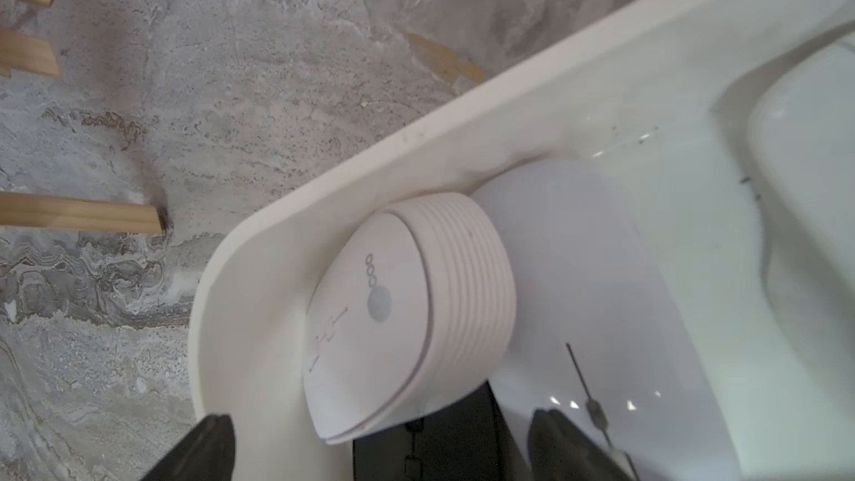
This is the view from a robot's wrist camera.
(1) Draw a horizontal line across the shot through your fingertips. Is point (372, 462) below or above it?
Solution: below
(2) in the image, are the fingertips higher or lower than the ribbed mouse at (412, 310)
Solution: lower
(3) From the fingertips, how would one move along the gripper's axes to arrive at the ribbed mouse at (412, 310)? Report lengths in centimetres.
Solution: right 1cm, then up 2cm, then forward 2cm
